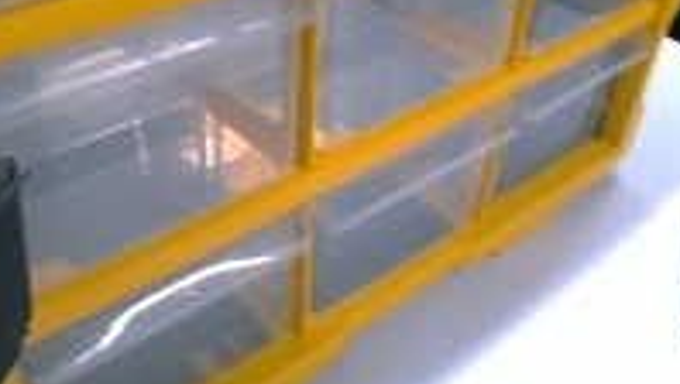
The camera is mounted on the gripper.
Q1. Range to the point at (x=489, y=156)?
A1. It's 37.2 centimetres away.

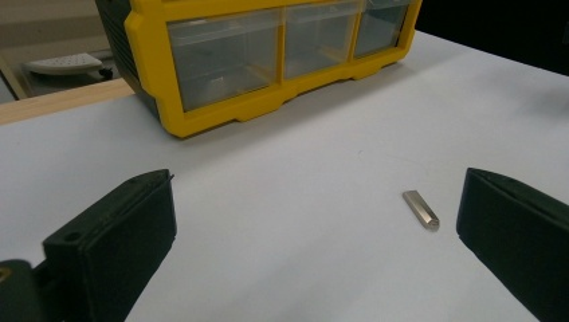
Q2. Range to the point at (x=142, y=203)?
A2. It's 7.2 centimetres away.

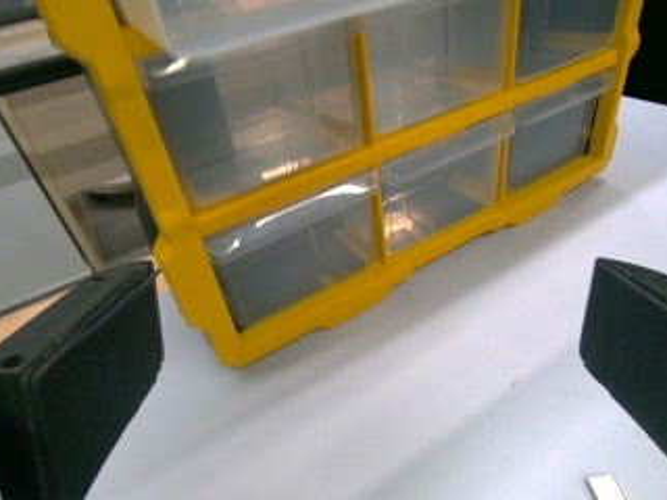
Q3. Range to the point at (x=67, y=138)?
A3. It's 118.9 centimetres away.

